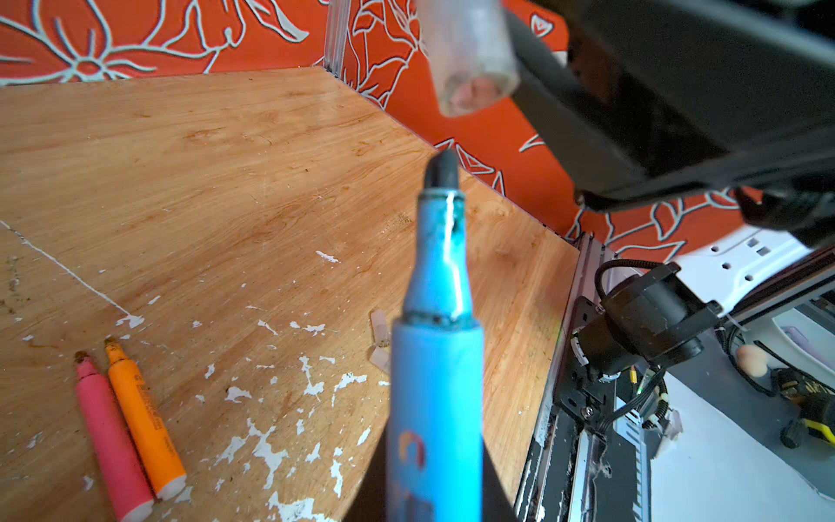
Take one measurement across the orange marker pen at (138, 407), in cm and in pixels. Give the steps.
True size ≈ 12.1 cm
Opposite edges: (110, 339), (175, 495)
Size in pixels = √((175 − 110)² + (495 − 339)²) = 169 px
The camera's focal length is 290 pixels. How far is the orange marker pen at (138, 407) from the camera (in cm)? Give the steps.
Depth = focal length × true size ÷ size in pixels = 290 × 12.1 ÷ 169 = 20.8 cm
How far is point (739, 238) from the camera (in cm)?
28.5
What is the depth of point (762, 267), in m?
0.270
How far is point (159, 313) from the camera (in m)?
0.257
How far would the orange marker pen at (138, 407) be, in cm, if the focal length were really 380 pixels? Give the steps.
Depth = focal length × true size ÷ size in pixels = 380 × 12.1 ÷ 169 = 27.2 cm
